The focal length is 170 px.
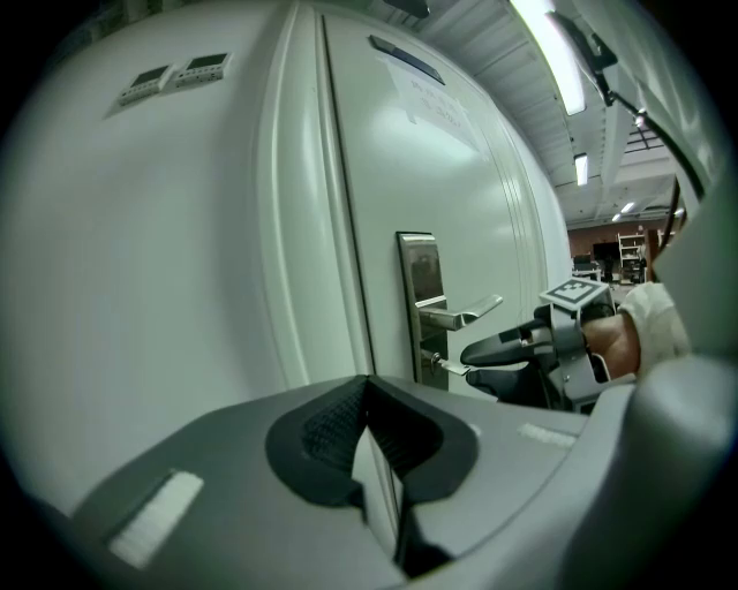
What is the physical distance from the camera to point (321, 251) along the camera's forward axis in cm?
17.4

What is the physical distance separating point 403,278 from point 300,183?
167mm

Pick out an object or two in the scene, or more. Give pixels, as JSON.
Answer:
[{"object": "ceiling strip lights", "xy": [556, 50]}]

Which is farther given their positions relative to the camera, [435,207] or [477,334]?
[477,334]

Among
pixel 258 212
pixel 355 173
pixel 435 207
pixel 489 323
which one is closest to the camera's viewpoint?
pixel 258 212

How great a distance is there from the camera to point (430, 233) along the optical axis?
0.824ft

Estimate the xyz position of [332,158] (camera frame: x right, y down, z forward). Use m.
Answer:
(-0.045, -0.172, 0.184)

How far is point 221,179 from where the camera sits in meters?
0.130

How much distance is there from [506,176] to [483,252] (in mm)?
434

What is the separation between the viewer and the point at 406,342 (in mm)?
234

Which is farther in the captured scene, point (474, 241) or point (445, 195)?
point (474, 241)

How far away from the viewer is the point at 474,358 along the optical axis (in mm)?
185

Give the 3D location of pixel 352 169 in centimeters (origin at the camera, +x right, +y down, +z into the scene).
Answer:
(-2.1, -16.1, 19.6)

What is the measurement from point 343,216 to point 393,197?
85mm

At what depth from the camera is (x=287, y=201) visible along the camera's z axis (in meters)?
0.151

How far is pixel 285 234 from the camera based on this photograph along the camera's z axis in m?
0.151

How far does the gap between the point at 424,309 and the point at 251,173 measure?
0.266 m

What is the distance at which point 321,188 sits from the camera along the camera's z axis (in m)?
0.174
